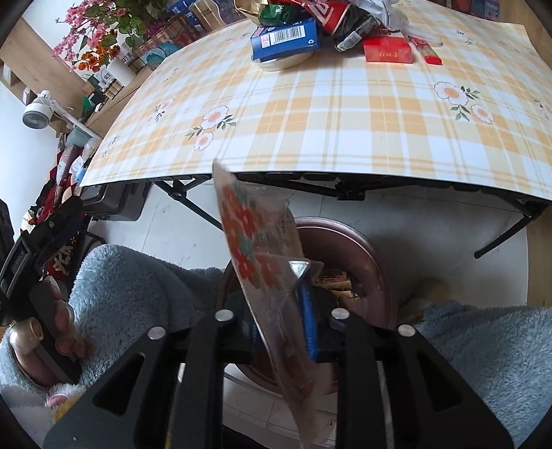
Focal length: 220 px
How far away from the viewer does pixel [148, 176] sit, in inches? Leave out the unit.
9.5

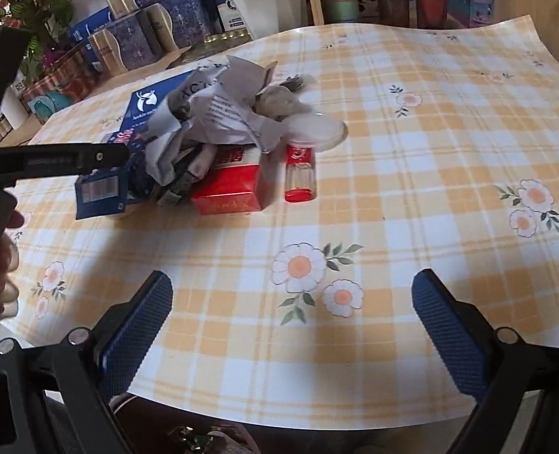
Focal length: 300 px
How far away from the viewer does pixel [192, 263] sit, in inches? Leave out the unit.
9.1

